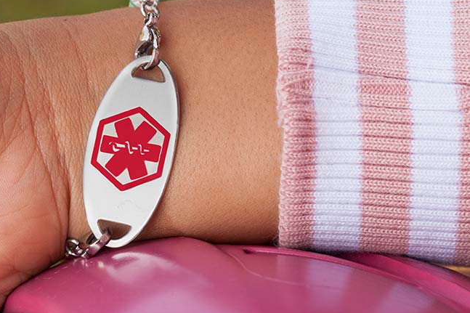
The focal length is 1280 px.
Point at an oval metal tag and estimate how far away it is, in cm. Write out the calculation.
Position in the image: (130, 152)
Endpoints: (108, 246), (150, 56)
Span in pixels = √((150 - 108)² + (246 - 56)²) = 195 px
True span ≈ 3.9 cm
Distance from the camera = focal length · true span / span in pixels = 1280 · 3.9 / 195 = 25.6 cm
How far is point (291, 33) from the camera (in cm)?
25.5
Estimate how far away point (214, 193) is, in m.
0.266
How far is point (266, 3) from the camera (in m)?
0.282
